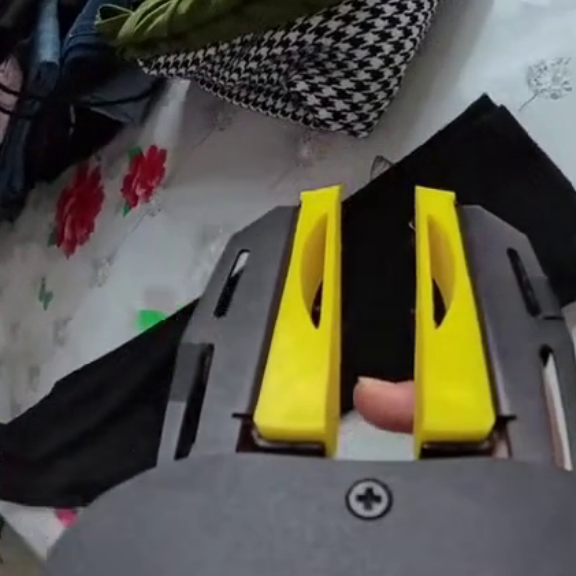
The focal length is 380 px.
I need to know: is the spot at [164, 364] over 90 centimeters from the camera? No.
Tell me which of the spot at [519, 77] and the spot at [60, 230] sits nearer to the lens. The spot at [519, 77].
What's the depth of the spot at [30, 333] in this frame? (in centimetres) 70.6 centimeters.
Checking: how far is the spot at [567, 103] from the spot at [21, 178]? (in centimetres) 87.7 centimeters.
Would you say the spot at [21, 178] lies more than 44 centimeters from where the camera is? Yes.
